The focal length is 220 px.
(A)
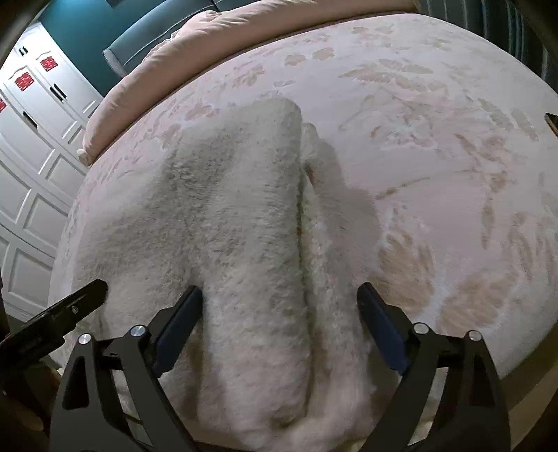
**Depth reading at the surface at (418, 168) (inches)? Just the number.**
5.5

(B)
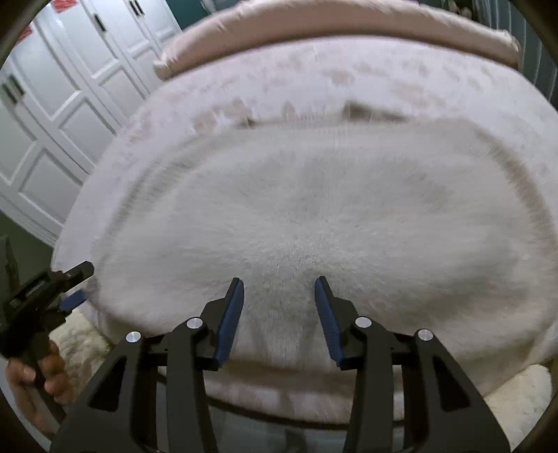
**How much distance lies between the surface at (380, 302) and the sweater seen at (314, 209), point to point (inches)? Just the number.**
3.8

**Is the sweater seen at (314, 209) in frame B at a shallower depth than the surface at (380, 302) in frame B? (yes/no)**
No.

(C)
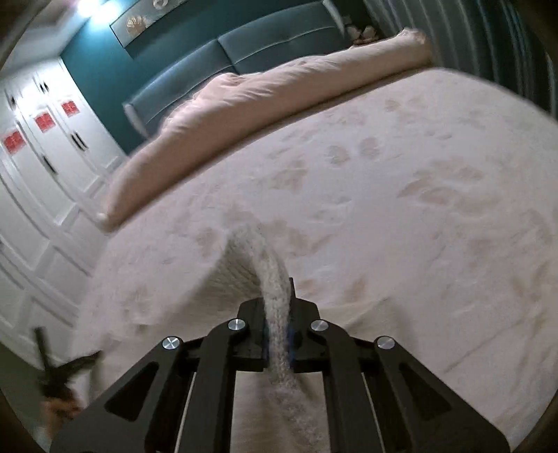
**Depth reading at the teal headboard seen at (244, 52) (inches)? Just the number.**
46.7

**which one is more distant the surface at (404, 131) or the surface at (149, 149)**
surface at (149, 149)

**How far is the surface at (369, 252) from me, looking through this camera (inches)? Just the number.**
8.8

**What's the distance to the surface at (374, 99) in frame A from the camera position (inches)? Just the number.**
7.7

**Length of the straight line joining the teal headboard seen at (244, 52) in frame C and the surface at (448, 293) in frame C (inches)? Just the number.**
69.5

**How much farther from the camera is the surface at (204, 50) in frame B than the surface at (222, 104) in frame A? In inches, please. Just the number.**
9.9

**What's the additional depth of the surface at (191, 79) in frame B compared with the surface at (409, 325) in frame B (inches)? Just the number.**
17.0

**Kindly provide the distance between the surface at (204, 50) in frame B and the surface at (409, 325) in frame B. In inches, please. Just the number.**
38.1

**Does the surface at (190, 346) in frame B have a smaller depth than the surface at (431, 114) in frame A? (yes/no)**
Yes.

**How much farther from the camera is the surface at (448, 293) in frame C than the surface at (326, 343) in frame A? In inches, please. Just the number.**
2.4

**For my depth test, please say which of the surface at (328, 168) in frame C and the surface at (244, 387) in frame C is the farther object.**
surface at (328, 168) in frame C

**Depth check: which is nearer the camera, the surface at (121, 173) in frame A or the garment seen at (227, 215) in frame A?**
garment seen at (227, 215) in frame A

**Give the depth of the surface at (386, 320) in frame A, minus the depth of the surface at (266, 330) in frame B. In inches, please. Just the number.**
-2.9

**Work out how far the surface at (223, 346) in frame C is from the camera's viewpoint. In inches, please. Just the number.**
2.5

